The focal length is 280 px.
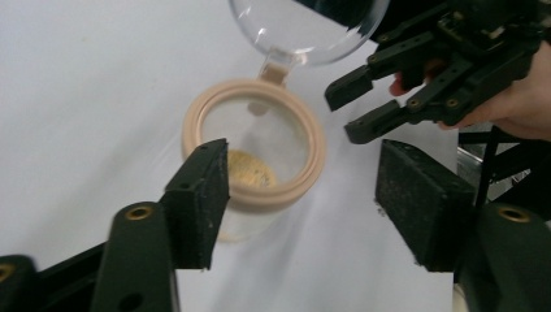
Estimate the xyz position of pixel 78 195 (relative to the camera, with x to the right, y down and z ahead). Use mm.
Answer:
(-141, 28, 200)

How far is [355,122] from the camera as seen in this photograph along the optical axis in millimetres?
200

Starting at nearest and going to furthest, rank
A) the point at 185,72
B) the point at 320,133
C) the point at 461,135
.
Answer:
1. the point at 320,133
2. the point at 185,72
3. the point at 461,135

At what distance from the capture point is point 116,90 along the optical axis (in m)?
0.247

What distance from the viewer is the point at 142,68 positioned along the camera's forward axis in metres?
0.266

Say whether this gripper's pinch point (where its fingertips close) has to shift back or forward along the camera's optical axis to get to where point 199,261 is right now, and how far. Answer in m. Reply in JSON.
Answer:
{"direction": "back", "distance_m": 0.036}

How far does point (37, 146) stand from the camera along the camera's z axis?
208mm

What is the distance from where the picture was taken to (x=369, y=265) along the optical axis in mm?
237

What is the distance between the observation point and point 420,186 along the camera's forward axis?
0.256 feet

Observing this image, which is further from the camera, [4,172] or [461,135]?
[461,135]

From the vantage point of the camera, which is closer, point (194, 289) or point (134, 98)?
point (194, 289)

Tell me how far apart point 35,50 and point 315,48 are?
0.811 feet

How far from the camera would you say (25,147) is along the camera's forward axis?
205 mm

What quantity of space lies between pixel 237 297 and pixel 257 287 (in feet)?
0.053

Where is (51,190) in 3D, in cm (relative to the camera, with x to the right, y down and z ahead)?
(-15.8, 2.4, 19.7)

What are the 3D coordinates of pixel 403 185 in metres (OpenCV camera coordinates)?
(0.039, 0.009, 0.087)

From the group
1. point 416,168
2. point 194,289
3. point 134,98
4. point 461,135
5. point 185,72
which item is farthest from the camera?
point 461,135

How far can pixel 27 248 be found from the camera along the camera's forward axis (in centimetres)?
17.8

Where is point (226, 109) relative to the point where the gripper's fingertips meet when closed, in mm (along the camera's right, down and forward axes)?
(-39, -30, 59)

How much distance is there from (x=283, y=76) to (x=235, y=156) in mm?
95

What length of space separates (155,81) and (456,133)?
0.351 m

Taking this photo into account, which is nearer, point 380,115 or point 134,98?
point 380,115

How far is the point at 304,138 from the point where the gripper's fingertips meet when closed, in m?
0.060

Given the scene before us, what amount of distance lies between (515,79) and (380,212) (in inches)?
5.64

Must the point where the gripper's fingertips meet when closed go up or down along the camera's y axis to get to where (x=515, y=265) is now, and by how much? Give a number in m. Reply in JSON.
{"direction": "down", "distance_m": 0.019}

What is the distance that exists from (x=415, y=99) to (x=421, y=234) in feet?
0.456

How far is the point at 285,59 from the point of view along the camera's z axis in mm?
169
